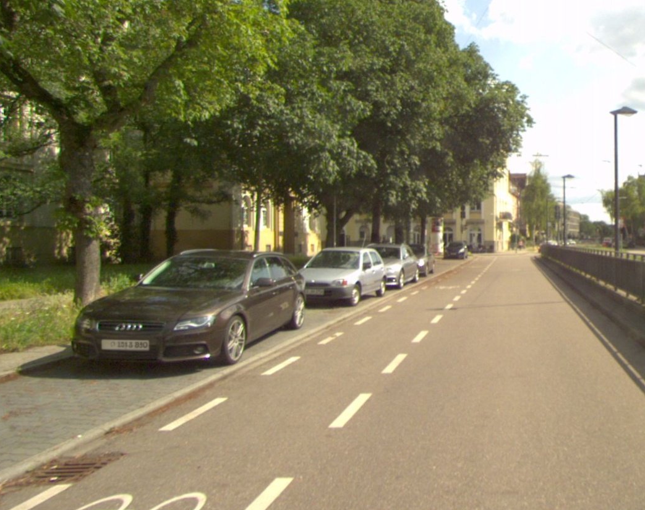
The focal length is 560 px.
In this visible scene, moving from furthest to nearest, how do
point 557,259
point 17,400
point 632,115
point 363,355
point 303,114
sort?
point 557,259, point 303,114, point 632,115, point 363,355, point 17,400

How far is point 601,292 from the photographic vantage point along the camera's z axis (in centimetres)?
1323

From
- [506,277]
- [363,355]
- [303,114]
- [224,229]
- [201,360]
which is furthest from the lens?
[224,229]

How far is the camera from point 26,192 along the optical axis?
103 ft

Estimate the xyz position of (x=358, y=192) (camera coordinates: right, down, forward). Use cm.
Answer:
(169, -250, 2316)

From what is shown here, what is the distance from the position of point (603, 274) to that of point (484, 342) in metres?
6.86

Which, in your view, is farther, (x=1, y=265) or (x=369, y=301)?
(x=1, y=265)

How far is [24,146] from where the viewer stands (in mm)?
30258

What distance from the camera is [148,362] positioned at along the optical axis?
7.41 m

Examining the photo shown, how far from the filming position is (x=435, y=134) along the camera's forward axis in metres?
21.7

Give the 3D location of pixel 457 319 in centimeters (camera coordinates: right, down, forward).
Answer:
(287, 137, 1156)

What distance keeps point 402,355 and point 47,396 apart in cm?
414

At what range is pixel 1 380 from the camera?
8278mm

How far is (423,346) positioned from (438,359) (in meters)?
1.10

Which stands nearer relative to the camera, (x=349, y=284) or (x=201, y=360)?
(x=201, y=360)

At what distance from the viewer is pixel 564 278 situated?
20038mm

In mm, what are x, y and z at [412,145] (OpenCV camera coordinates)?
(3572, -4226, 21688)

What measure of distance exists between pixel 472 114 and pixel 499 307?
13.9 m

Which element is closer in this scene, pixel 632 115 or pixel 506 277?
pixel 632 115

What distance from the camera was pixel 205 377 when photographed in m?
8.18

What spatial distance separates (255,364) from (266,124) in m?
10.9

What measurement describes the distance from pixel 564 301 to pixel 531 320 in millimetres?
3563

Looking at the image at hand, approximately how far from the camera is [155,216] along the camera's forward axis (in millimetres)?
38564
